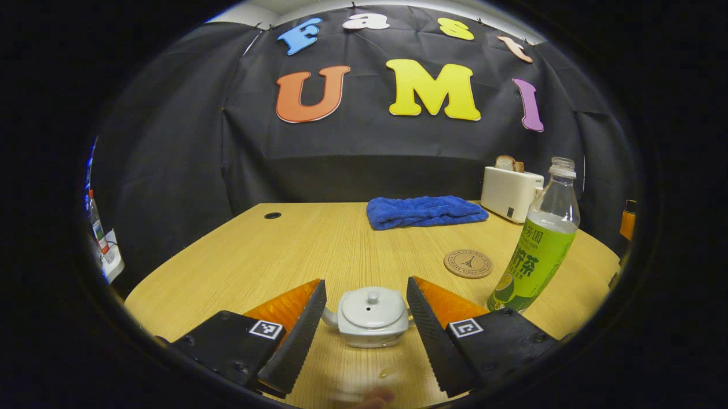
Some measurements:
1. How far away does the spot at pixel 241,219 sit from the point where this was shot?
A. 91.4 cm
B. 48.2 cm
B
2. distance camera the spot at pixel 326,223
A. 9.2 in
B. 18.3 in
B
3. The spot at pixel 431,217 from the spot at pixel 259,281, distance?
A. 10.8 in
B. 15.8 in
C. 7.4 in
B
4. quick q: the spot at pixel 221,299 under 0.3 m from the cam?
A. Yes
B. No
A
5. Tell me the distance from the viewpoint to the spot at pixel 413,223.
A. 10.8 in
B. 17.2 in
B
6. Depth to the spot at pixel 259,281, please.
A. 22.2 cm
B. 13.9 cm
A
